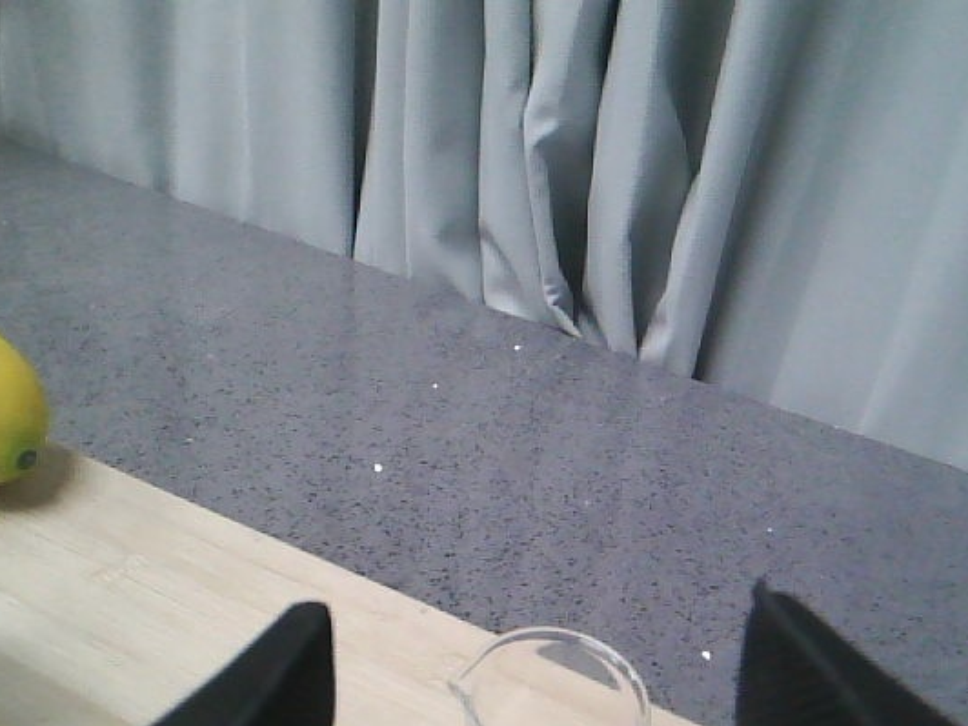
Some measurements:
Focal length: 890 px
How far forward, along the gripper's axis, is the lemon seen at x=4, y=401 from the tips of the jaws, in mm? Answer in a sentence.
In the gripper's forward direction, the gap from the tips to the lemon seen at x=4, y=401 measures 220 mm.
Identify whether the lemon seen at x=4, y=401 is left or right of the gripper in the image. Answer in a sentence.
In this image, the lemon seen at x=4, y=401 sits on the gripper's left.
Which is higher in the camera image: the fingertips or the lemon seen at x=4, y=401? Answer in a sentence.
The lemon seen at x=4, y=401 is higher in the camera image.
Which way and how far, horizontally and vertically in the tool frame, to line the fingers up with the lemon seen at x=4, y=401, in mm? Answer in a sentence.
Aligning the claw with the lemon seen at x=4, y=401 in the end effector's frame takes 201 mm left and 41 mm down.
